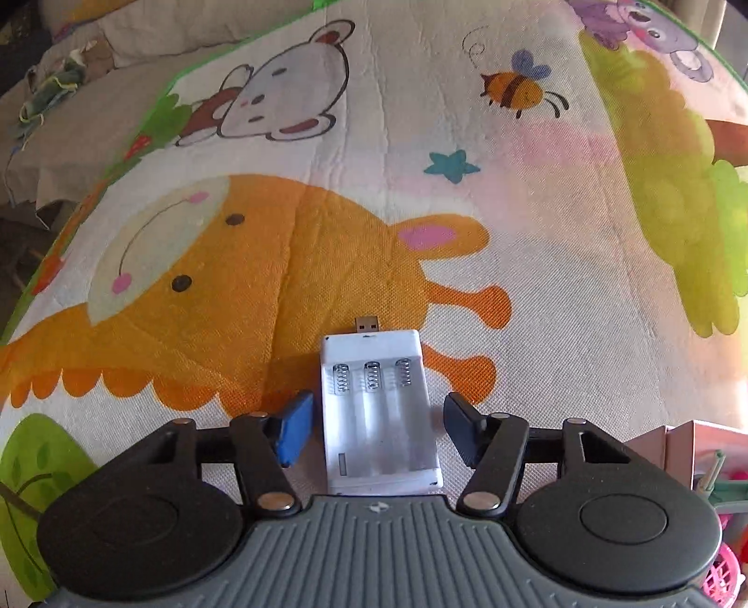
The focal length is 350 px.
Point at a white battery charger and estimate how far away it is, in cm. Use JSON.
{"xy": [378, 412], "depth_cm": 14.8}
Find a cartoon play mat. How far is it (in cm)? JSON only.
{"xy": [262, 280], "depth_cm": 20.1}
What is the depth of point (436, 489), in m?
0.13
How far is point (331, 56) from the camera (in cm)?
33.7
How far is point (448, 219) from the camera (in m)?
0.24
